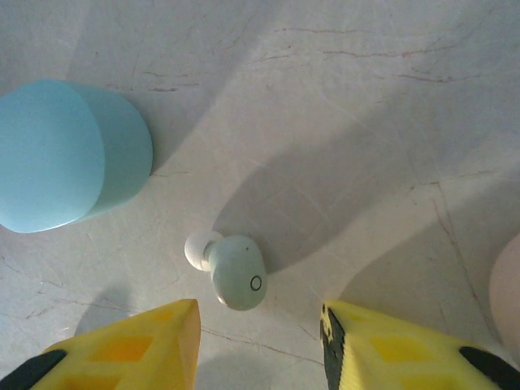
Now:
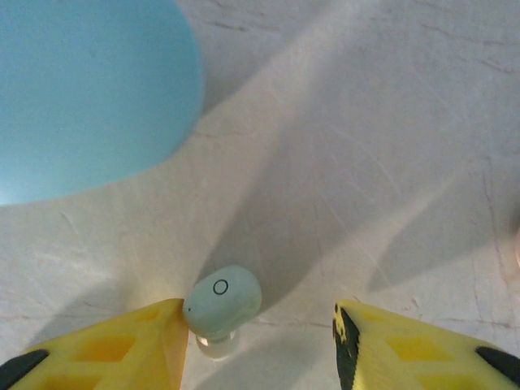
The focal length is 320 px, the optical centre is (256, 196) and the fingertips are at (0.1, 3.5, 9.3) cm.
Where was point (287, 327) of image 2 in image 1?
[242, 344]
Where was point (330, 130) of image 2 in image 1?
[252, 164]
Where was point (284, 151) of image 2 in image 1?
[217, 185]
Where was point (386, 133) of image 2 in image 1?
[306, 163]
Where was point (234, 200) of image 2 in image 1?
[185, 226]
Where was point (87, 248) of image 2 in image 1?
[101, 258]
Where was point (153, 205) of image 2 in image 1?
[134, 228]
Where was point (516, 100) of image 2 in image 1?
[463, 112]
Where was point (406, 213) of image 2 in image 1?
[344, 244]
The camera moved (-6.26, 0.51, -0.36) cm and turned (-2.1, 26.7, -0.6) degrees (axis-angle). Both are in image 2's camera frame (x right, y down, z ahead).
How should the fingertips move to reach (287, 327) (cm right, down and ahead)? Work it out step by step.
Same point in image 1: (242, 344)
Lens distortion: small
With the camera's turn undone = (242, 344) rotated by (2.1, -26.7, 0.6) degrees = (77, 349)
Shift in x = 77 - 287 = -210 px
Pixels from centre = 77 - 256 = -179 px
Depth = (focal length × move right - pixels from centre × move ahead) / shift = (320 × (-6.26) - (-179) × (-0.36)) / (-210) = (-2003.2 - 64.44) / (-210) = -2067.64 / (-210) = 9.8 cm
Right of the camera = (x - centre x) × depth / focal length = (287 - 256) × 9.8 / 320 = 0.9 cm
Down from the camera = (y - centre y) × depth / focal length = (327 - 196) × 9.8 / 320 = 4.0 cm
From the fingertips = (right, down, depth) - fingertips = (0.9, 4.0, 9.8) - (0.1, 3.5, 9.3) = (0.8, 0.5, 0.5) cm
Would the fingertips close on that exact spot? yes
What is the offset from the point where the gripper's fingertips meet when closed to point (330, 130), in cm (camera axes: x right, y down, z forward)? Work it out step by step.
Same point in image 1: (252, 164)
Lens distortion: small
With the camera's turn undone = (252, 164) rotated by (2.1, -26.7, 0.6) degrees = (90, 146)
Shift in x = 90 - 330 = -240 px
Pixels from centre = 90 - 256 = -166 px
Depth = (focal length × move right - pixels from centre × move ahead) / shift = (320 × (-6.26) - (-166) × (-0.36)) / (-240) = (-2003.2 - 59.76) / (-240) = -2062.96 / (-240) = 8.6 cm
Right of the camera = (x - centre x) × depth / focal length = (330 - 256) × 8.6 / 320 = 2.0 cm
Down from the camera = (y - centre y) × depth / focal length = (130 - 196) × 8.6 / 320 = -1.8 cm
From the fingertips = (right, down, depth) - fingertips = (2.0, -1.8, 8.6) - (0.1, 3.5, 9.3) = (1.9, -5.3, -0.7) cm
Would the fingertips close on that exact spot? no
